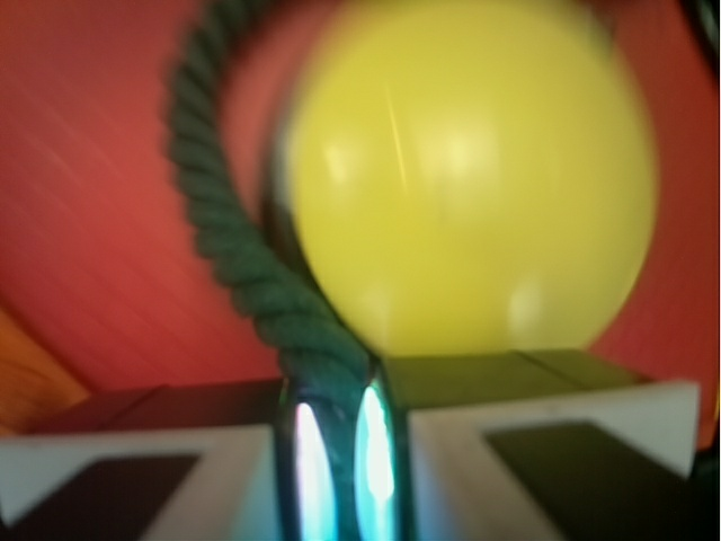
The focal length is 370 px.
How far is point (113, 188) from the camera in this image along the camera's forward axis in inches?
3.40

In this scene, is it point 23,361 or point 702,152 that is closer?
point 23,361

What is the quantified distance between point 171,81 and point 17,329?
6.9 cm

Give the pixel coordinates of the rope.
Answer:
(230, 249)

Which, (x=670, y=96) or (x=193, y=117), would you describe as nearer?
(x=193, y=117)

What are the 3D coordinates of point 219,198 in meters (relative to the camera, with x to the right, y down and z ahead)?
(-0.027, -0.017, 0.079)

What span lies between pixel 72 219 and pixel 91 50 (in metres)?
0.042

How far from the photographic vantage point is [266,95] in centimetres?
8.6

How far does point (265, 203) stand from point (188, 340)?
0.039 metres

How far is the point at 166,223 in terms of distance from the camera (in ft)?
0.290

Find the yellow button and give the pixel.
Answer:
(466, 179)

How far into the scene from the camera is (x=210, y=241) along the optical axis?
0.260 ft

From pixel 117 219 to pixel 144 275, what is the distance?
15 mm

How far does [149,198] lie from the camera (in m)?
0.088

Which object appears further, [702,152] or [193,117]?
[702,152]

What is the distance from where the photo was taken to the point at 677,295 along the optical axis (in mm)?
106

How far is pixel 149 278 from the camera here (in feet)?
0.291

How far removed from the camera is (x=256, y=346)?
9.2 centimetres

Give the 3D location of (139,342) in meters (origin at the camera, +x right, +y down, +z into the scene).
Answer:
(-0.050, 0.016, 0.089)
